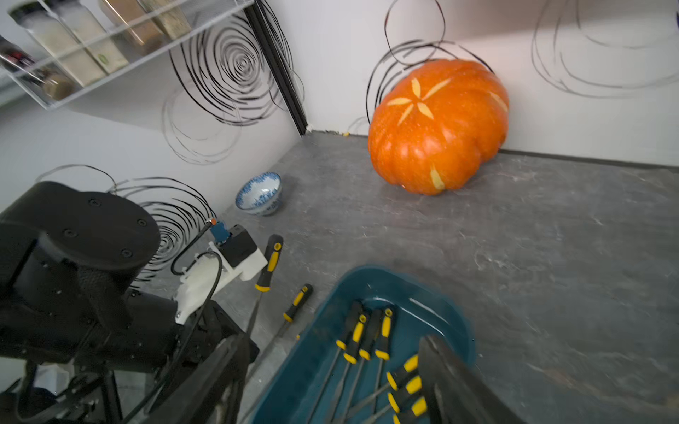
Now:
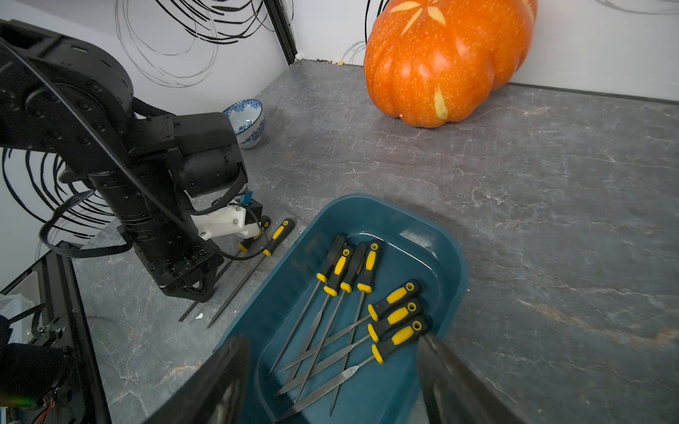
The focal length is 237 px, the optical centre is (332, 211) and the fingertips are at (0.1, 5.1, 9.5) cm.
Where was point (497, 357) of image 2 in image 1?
out of view
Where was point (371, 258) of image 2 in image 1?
[387, 324]
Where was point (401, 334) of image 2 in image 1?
[420, 404]
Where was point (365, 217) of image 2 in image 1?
[377, 284]
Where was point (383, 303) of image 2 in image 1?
[401, 371]
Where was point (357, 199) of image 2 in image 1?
[369, 269]
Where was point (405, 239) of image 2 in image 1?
[416, 304]
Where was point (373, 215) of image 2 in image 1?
[385, 282]
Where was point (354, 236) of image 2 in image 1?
[369, 301]
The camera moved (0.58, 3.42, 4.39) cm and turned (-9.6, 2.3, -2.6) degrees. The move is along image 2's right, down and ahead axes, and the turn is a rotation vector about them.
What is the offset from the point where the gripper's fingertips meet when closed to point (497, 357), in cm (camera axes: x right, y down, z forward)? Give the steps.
Same point in image 1: out of view, so can't triangulate
Depth ≈ 21.8 cm
Right of the camera ≈ 15.2 cm
Down from the camera ≈ 12.6 cm
From the fingertips = (right, down, depth) − fingertips = (15.2, 12.6, 21.8) − (0.1, 5.1, 9.5) = (15.1, 7.5, 12.3) cm
Would the fingertips close on that exact spot? no
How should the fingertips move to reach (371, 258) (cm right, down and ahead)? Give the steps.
Same point in image 1: (387, 324)
Lens distortion: small, but non-square pixels can throw off triangulation
Depth ≈ 28.6 cm
Right of the camera ≈ 4.7 cm
Down from the camera ≈ 5.4 cm
From the fingertips = (right, down, depth) − fingertips = (4.7, 5.4, 28.6) − (0.1, 5.1, 9.5) = (4.6, 0.3, 19.1) cm
Would the fingertips close on that exact spot? no
